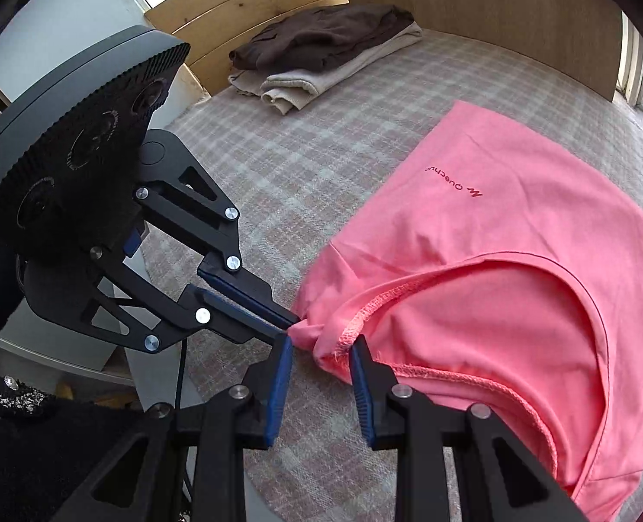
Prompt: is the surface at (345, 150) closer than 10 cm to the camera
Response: No.

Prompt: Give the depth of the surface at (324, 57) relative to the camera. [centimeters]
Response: It's roughly 25 cm from the lens.

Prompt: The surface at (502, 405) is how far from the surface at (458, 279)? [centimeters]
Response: Estimated: 7 cm.

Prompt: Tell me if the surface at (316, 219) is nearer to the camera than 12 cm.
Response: No.

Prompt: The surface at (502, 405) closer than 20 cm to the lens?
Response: Yes.

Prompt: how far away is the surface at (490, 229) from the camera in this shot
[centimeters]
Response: That's 14 cm.

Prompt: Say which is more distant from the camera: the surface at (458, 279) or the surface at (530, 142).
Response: The surface at (530, 142).

